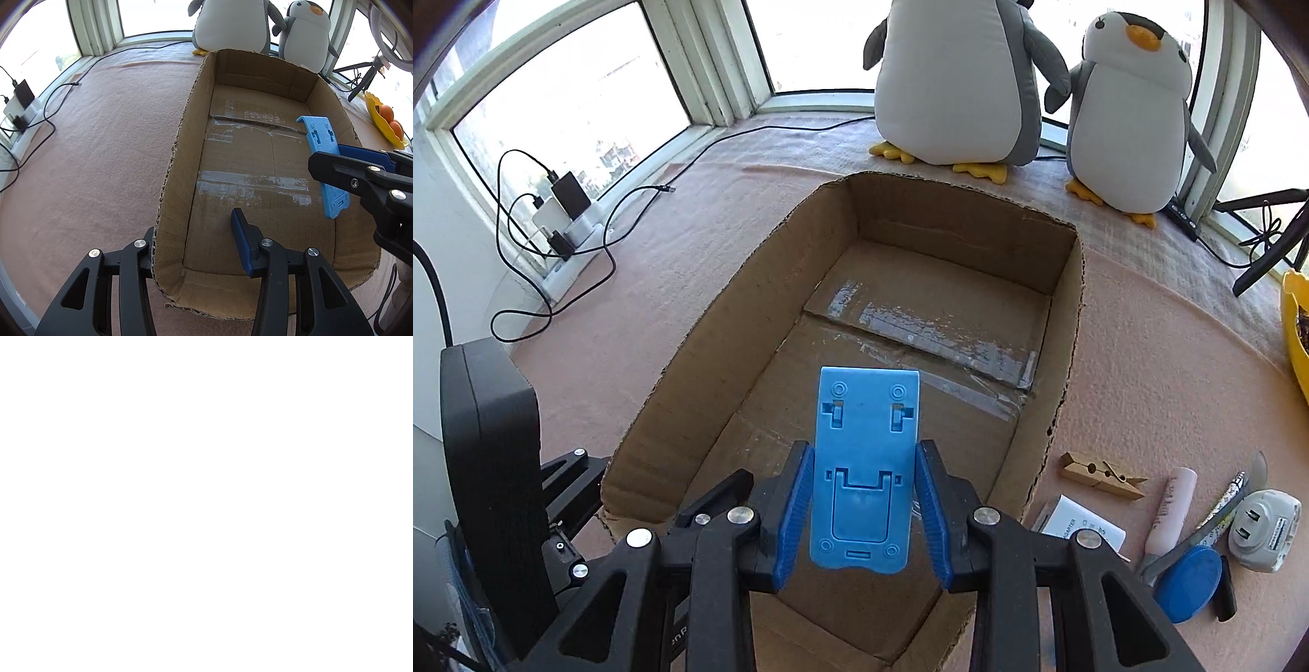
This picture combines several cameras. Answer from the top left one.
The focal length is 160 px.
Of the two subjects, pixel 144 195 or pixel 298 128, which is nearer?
pixel 144 195

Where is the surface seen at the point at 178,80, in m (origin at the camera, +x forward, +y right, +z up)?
(0.228, -0.043, 0.151)

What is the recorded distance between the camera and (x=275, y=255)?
66 millimetres

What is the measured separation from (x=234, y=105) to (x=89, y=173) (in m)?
0.195

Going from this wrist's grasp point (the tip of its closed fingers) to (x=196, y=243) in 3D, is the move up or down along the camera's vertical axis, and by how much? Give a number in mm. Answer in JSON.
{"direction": "down", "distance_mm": 22}

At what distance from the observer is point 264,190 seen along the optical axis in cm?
13.9

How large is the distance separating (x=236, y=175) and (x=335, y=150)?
93 millimetres

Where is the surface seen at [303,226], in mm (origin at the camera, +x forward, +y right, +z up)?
(123, 94, -52)

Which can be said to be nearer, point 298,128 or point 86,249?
point 86,249

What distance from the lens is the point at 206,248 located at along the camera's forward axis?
115mm

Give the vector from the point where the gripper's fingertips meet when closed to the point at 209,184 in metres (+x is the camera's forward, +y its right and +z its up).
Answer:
(0.011, 0.004, 0.023)

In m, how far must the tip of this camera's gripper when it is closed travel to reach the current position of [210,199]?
0.013

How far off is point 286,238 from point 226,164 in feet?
0.295

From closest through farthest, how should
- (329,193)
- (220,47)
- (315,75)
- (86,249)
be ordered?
(329,193) → (86,249) → (315,75) → (220,47)

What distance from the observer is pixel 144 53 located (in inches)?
11.98

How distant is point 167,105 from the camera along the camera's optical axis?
0.197 meters

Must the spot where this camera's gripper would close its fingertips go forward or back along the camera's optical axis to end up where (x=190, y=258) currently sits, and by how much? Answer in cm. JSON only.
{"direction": "back", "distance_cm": 2.0}

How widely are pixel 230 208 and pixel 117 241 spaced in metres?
0.106

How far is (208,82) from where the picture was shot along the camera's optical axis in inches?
6.42

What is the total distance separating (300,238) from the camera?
0.118m

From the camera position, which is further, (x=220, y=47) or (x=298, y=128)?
(x=220, y=47)

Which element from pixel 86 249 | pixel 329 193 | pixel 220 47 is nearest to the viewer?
pixel 329 193

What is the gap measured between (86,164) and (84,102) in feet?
0.505

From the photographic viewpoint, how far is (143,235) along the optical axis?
0.124m

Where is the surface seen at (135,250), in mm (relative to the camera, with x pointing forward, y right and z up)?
(69, -35, -40)

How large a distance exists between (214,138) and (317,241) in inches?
6.01

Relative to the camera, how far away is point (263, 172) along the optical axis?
0.485 feet
